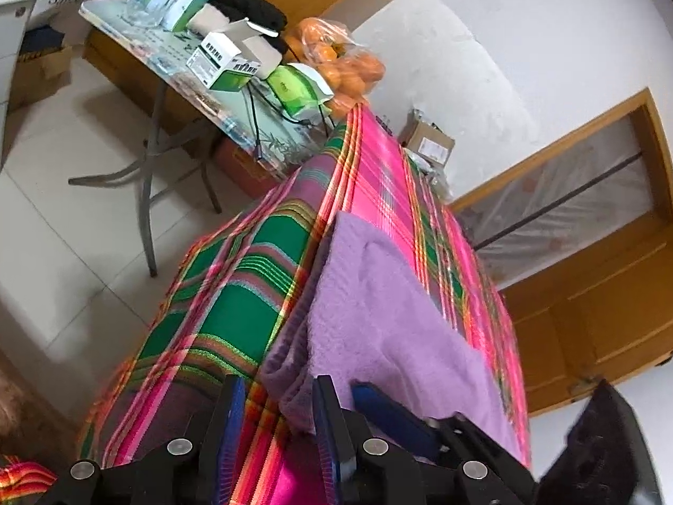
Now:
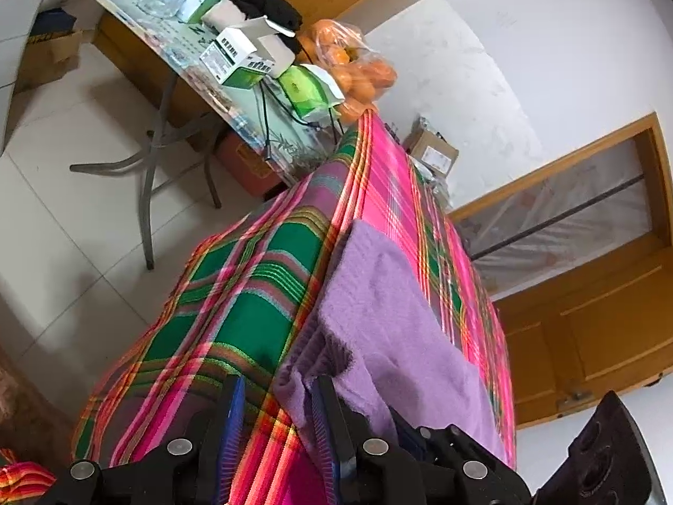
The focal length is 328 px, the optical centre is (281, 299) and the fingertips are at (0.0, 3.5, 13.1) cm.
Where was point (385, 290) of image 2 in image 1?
[376, 280]
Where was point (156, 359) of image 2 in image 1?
[149, 356]
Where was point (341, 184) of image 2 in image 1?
[328, 176]
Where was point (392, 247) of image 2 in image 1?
[380, 236]
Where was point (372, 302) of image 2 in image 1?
[364, 294]
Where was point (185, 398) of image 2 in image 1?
[173, 388]
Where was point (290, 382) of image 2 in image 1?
[278, 371]
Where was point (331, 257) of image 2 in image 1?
[319, 248]
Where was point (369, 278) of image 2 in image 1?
[358, 269]
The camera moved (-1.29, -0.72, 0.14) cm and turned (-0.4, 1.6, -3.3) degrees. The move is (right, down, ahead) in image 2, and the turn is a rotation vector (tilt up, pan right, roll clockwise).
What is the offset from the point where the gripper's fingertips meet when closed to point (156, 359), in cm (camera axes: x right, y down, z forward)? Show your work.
Same point in image 1: (149, 356)
Lens distortion: small
Corrected for the turn = (149, 356) rotated by (0.4, -1.6, 3.3) degrees = (135, 346)
Disparity in x = 135 - 156 = -21 px
Pixels from centre = 135 - 281 = -146 px
Depth = (focal length · move right - pixels from centre · move ahead) / disparity = (328 · (-1.29) - (-146) · 0.14) / (-21) = (-423.12 - (-20.44)) / (-21) = -402.68 / (-21) = 19.2 cm
Right of the camera ≈ -7.8 cm
Down from the camera ≈ 3.8 cm
From the fingertips = (right, down, depth) - fingertips = (-7.8, 3.8, 19.2) - (0.0, 3.5, 13.1) = (-7.8, 0.3, 6.1) cm
Between the fingers? no
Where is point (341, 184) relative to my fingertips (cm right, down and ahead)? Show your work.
Same point in image 1: (328, 176)
Lens distortion: small
Corrected for the turn = (328, 176) rotated by (0.4, -1.6, 3.3) degrees = (326, 177)
Disparity in x = 326 - 341 = -15 px
Pixels from centre = 326 - 281 = 45 px
Depth = (focal length · move right - pixels from centre · move ahead) / disparity = (328 · (-1.29) - 45 · 0.14) / (-15) = (-423.12 - 6.3) / (-15) = -429.42 / (-15) = 28.6 cm
Right of the camera ≈ 5.5 cm
Down from the camera ≈ -10.6 cm
From the fingertips = (right, down, depth) - fingertips = (5.5, -10.6, 28.6) - (0.0, 3.5, 13.1) = (5.5, -14.1, 15.5) cm
Between the fingers? no
